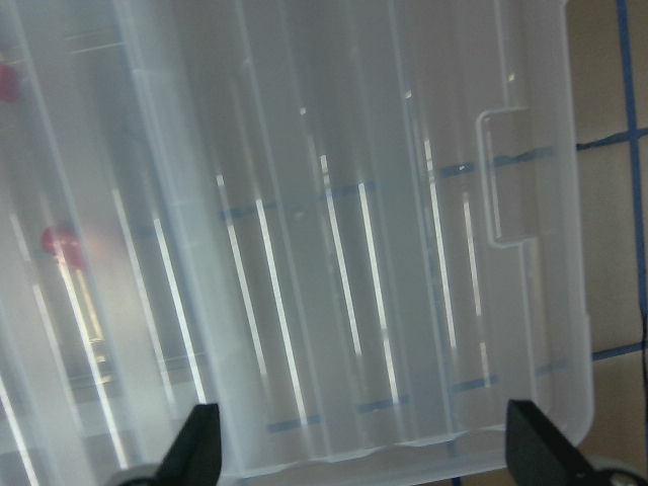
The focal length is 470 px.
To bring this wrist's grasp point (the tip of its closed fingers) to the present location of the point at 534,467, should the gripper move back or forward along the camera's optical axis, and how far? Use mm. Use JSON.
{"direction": "back", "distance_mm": 33}

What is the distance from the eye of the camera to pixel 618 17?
1.495 ft

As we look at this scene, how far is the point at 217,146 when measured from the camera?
448 millimetres

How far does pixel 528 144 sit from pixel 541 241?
0.10 m

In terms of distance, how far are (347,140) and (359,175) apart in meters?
0.04

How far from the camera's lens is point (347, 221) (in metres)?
0.47

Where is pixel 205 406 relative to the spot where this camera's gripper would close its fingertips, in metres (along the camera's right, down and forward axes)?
(-0.049, -0.009, -0.015)

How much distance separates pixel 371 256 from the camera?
480 mm

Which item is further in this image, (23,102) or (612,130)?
(612,130)

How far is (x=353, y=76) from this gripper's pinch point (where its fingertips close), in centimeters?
35.9

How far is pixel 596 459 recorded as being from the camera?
545 millimetres

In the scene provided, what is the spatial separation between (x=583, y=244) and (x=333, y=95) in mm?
306

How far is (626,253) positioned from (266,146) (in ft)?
1.31

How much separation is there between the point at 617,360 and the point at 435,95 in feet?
1.19

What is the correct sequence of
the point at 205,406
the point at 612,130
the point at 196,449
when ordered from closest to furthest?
the point at 196,449, the point at 205,406, the point at 612,130

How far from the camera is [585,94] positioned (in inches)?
18.40

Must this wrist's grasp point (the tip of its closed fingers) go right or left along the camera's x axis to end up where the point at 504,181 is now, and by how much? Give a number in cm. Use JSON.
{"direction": "right", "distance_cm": 16.7}

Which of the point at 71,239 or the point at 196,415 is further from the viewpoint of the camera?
the point at 71,239

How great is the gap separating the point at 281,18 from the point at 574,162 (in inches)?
12.76

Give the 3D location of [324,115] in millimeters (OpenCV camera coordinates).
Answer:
(-5, -119, 451)

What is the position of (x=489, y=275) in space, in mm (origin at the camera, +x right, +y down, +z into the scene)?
(168, 38, 495)

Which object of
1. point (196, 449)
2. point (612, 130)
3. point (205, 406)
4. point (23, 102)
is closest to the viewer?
point (196, 449)

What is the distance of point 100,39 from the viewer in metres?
0.42

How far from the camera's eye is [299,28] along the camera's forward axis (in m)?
0.43

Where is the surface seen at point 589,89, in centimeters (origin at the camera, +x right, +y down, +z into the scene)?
(26.0, -15.0, 46.7)

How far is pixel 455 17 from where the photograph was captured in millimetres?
444

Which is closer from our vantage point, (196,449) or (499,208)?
(196,449)
